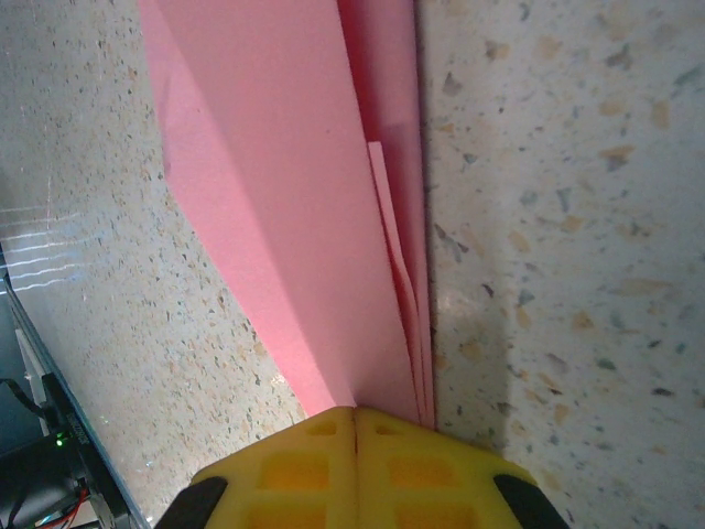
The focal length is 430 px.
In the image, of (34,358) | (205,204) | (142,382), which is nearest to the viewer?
(205,204)

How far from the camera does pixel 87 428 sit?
36.5cm

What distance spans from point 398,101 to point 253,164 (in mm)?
42

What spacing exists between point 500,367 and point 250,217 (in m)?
0.065

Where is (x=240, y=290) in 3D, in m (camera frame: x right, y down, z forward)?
(-0.030, 0.006, 0.113)

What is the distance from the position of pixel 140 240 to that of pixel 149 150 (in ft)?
0.132

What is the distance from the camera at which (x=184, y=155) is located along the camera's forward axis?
118 mm

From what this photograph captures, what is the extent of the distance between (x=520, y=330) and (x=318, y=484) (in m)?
0.042

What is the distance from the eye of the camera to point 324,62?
7.1 centimetres

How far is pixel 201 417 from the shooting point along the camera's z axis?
0.532ft

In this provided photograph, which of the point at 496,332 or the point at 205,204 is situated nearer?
the point at 496,332

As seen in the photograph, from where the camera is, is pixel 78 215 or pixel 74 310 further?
pixel 74 310

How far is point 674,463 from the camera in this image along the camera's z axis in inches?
2.01

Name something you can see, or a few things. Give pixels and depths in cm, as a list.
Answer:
- plane (308, 220): 8.5 cm

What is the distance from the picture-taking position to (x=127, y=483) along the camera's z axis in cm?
30.1

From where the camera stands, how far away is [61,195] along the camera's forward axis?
0.227 m

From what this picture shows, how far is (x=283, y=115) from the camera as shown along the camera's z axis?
82 millimetres

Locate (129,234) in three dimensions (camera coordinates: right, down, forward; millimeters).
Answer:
(-87, -13, 166)
